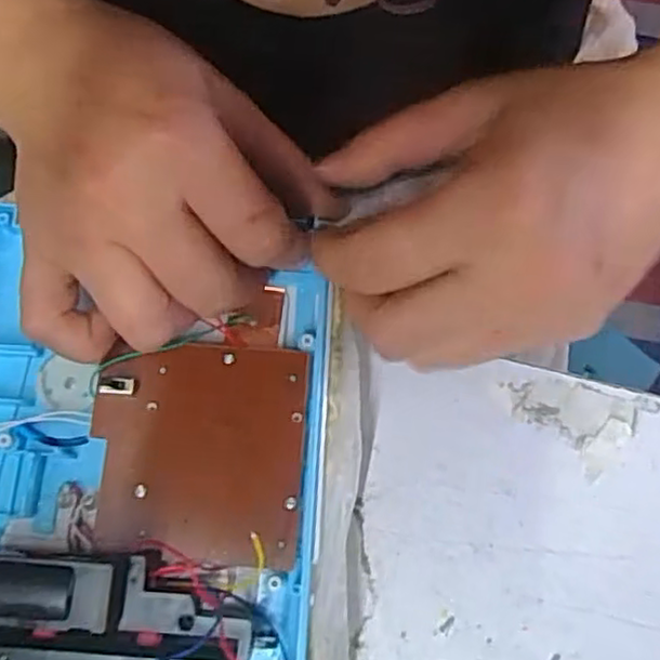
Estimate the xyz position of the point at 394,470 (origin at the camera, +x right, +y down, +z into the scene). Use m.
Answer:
(0.024, 0.053, 0.290)

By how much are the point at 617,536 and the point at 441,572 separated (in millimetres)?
68

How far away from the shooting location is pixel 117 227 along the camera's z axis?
8.57 inches

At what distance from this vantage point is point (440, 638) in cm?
27.8

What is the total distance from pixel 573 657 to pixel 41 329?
8.71 inches

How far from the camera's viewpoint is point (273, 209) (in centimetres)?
22.7

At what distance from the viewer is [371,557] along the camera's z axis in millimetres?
283

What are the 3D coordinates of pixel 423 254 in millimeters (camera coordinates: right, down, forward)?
(26, -23, 211)

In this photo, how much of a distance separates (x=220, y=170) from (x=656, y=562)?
216 mm

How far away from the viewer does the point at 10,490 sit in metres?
0.25

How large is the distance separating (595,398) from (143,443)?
175 mm

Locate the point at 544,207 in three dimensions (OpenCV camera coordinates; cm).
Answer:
(5.9, -3.5, 20.4)

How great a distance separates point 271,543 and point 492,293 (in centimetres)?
10.9

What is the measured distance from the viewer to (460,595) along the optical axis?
0.923 feet

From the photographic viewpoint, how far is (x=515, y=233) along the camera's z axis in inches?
8.04

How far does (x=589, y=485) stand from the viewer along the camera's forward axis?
0.29m

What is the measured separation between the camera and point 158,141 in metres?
0.21

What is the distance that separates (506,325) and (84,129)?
14.2 cm
